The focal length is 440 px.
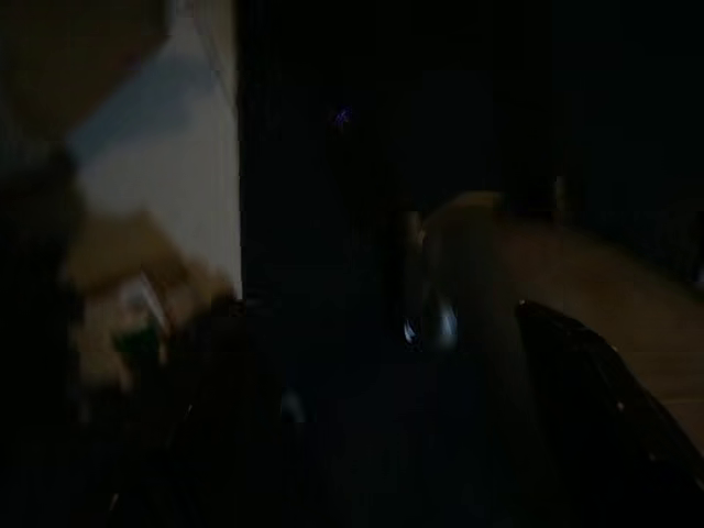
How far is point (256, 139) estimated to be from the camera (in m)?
0.62

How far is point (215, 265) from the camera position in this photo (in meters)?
0.63

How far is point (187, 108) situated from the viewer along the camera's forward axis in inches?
23.72

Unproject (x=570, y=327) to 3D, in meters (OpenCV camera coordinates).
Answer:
(0.047, 0.013, 0.095)

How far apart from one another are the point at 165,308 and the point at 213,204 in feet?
0.59

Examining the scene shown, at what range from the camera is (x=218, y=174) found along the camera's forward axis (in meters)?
0.62

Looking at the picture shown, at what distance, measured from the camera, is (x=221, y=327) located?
0.10m

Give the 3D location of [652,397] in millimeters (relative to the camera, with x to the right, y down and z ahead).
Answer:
(53, 23, 77)

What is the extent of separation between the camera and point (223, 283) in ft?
2.01

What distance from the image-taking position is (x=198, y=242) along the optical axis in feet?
2.03

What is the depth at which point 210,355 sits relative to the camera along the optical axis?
0.282 feet

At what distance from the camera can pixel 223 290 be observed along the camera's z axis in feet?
1.97

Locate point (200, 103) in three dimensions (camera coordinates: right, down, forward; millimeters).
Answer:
(-207, -225, 602)
